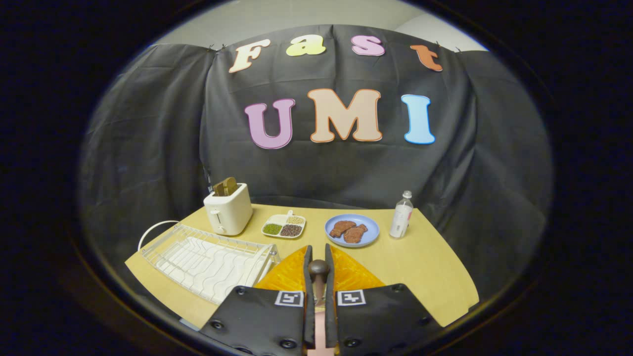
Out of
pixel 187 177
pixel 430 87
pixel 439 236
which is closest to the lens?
pixel 439 236

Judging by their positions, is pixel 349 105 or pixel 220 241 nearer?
pixel 220 241

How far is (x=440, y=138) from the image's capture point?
658 millimetres

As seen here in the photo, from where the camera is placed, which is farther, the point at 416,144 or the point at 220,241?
the point at 416,144

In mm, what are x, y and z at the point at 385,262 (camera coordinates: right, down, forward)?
(209, 280, 425)

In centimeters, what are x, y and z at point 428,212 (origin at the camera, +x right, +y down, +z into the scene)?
(64.5, 19.1, 78.6)

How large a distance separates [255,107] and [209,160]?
0.552 m

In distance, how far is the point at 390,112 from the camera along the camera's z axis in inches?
27.52

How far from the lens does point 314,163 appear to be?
868 mm

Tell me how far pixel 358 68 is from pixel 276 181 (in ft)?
2.945

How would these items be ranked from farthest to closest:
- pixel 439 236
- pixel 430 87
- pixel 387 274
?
pixel 430 87 → pixel 439 236 → pixel 387 274

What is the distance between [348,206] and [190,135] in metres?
1.195

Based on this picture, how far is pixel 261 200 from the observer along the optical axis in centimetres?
101.6

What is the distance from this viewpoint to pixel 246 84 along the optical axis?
739 mm

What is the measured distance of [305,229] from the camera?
24.58 inches

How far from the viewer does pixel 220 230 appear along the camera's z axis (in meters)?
0.516

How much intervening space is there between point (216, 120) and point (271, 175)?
1.944 feet

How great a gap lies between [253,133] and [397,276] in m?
1.022

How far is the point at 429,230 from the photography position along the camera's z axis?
0.540 m

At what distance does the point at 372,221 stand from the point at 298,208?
36.2 cm

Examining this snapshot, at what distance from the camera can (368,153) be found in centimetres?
79.3

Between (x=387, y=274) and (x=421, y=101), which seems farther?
(x=421, y=101)

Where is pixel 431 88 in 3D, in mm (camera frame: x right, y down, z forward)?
(639, -629, 581)
